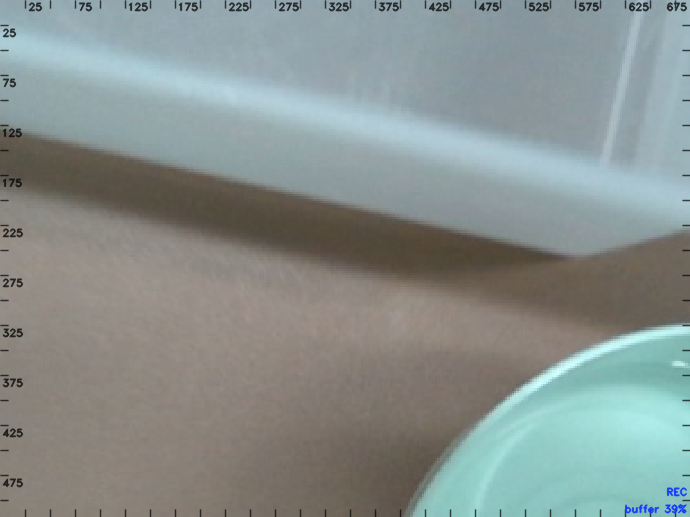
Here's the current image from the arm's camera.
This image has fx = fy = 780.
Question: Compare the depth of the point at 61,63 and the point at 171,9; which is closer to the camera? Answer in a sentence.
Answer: It looks like the point at 61,63 is nearer.

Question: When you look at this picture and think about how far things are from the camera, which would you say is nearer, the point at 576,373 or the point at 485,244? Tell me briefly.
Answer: Closer: the point at 576,373

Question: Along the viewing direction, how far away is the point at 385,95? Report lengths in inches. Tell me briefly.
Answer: Depth: 8.4 inches.

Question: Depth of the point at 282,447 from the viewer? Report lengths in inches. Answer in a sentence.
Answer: I'd say 8.0 inches.

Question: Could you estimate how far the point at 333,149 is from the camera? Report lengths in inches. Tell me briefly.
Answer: Depth: 5.2 inches.

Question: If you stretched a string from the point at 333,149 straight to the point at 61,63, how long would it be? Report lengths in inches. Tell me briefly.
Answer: Roughly 1.7 inches in a straight line.

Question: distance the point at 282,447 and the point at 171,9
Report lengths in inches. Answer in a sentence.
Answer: I get 4.8 inches.

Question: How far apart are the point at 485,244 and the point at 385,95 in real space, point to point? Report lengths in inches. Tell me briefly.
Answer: roughly 1.9 inches

